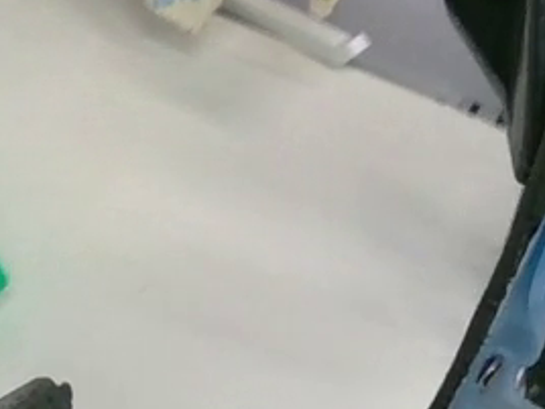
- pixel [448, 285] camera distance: 694mm
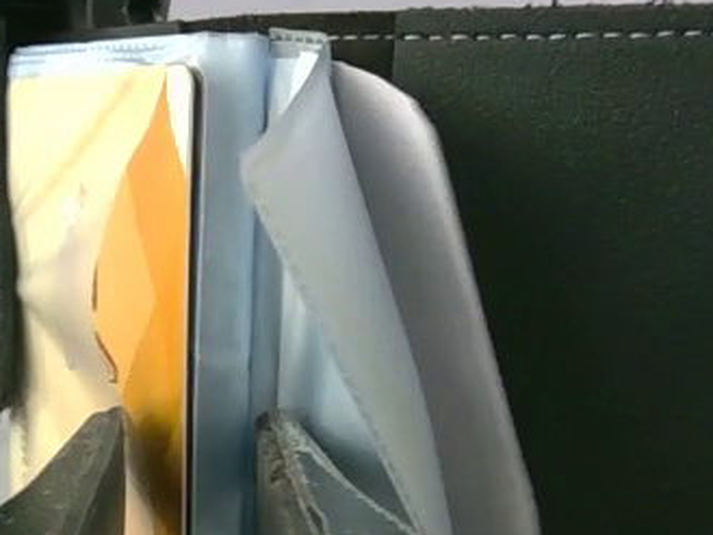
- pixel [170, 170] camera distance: 134mm
